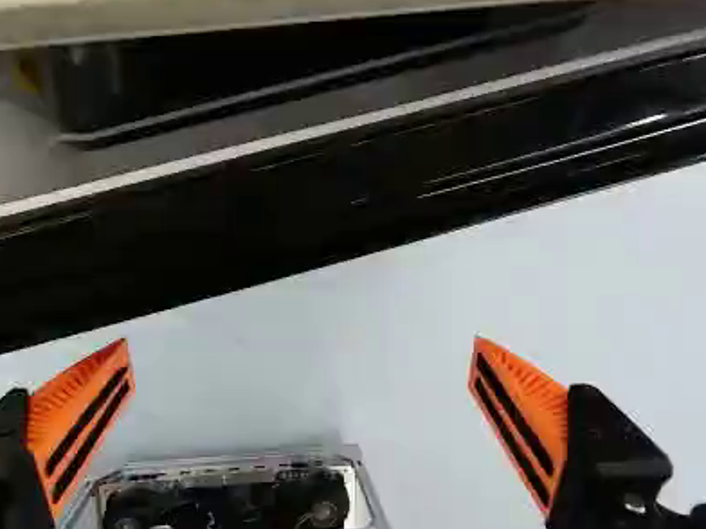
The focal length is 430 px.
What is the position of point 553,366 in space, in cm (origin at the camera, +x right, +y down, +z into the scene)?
(45.6, 23.4, 106.2)

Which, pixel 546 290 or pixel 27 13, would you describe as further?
pixel 546 290

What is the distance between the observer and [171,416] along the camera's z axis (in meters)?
0.91

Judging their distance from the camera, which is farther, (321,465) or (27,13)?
(321,465)

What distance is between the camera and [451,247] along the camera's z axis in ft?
3.22

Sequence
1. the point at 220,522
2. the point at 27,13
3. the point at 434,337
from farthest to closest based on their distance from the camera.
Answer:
1. the point at 434,337
2. the point at 220,522
3. the point at 27,13

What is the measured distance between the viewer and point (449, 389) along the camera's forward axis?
1022 millimetres

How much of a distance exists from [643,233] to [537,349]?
362mm

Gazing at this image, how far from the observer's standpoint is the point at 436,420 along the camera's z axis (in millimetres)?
1024

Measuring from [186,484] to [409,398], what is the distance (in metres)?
0.51

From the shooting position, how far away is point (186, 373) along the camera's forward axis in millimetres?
903

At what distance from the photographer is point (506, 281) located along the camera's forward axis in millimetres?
1020

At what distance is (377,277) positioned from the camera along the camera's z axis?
96.3 cm

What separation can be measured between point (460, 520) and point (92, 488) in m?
0.82

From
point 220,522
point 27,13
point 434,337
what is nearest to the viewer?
point 27,13

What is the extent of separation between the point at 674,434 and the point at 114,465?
1.31m

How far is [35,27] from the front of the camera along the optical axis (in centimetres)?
11.1

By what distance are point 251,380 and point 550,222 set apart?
752 millimetres

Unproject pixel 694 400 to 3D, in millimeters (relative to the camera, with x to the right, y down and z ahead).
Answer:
(811, 325, 1138)

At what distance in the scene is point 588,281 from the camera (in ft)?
3.47

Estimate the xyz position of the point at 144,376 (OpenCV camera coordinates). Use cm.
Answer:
(-44.9, 24.5, 88.6)

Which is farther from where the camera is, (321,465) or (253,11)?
(321,465)

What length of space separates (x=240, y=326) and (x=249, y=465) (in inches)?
11.40
